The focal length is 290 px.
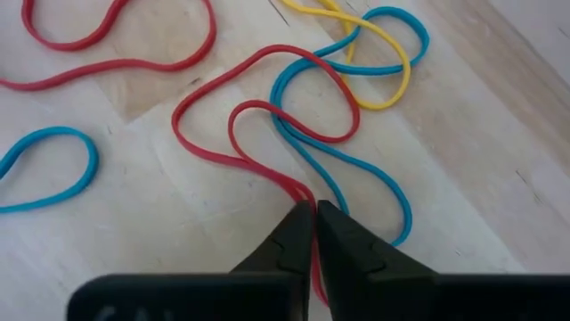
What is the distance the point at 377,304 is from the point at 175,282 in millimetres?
36

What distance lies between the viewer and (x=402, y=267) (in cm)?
6.0

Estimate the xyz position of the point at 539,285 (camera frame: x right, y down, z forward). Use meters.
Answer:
(0.030, 0.015, 0.035)

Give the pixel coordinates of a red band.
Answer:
[261, 104]

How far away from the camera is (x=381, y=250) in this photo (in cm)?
6.8

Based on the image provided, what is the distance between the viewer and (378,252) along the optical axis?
0.066 meters

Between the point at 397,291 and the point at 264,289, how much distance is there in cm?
2.3

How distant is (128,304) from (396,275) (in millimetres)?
47

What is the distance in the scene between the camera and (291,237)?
74mm

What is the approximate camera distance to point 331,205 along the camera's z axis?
10.1cm

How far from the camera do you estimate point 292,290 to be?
35mm

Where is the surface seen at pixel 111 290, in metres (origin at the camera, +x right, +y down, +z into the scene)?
(-0.021, 0.015, 0.035)

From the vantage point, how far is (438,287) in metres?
0.035

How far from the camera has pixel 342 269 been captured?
71 mm
